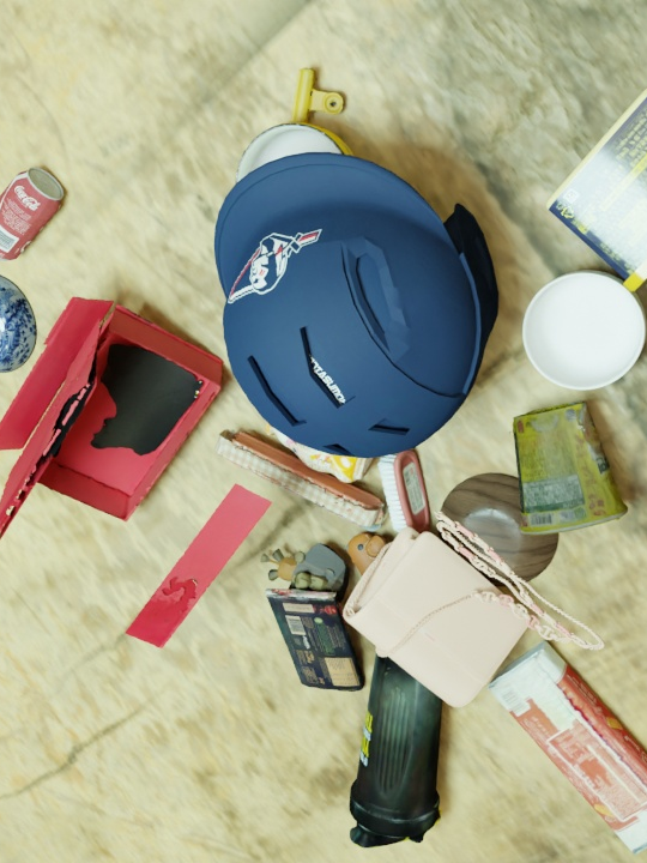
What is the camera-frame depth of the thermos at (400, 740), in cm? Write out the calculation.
Opposite edges: (388, 659), (383, 845)
Physical size across the line of sight ≈ 19.5 cm
Apparent size = sqrt((388 - 383)^2 + (845 - 659)^2) = 186 px
Focal length ≈ 1100 px
Depth = focal length * physical size / apparent size = 1100 * 19.5 / 186 = 115.3 cm
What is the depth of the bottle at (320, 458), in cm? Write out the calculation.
Opposite edges: (268, 432), (370, 466)
Physical size across the line of sight ≈ 10.7 cm
Apparent size = sqrt((370 - 268)^2 + (466 - 432)^2) = 108 px
Depth = focal length * physical size / apparent size = 1100 * 10.7 / 108 = 109.0 cm
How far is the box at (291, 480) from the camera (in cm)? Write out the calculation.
Opposite edges: (219, 435), (384, 519)
Physical size across the line of sight ≈ 18.7 cm
Apparent size = sqrt((384 - 219)^2 + (519 - 435)^2) = 185 px
Depth = focal length * physical size / apparent size = 1100 * 18.7 / 185 = 111.2 cm
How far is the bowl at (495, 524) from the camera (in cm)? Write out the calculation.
Opposite edges: (456, 485), (549, 564)
Physical size across the line of sight ≈ 11.9 cm
Apparent size = sqrt((549 - 456)^2 + (564 - 485)^2) = 122 px
Depth = focal length * physical size / apparent size = 1100 * 11.9 / 122 = 107.3 cm
